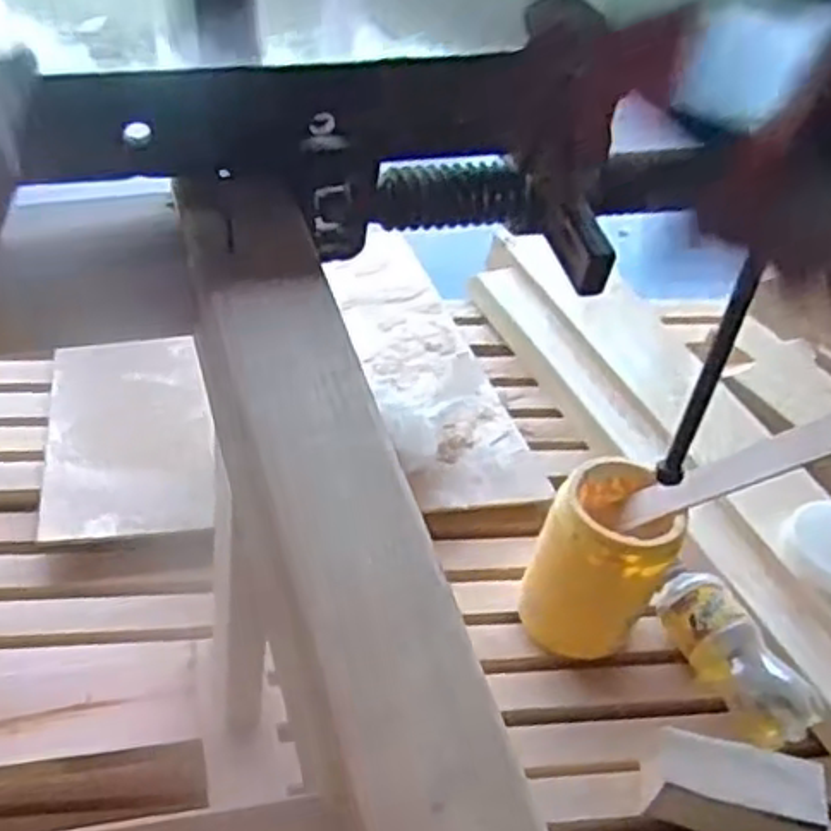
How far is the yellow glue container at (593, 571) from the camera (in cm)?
74.2
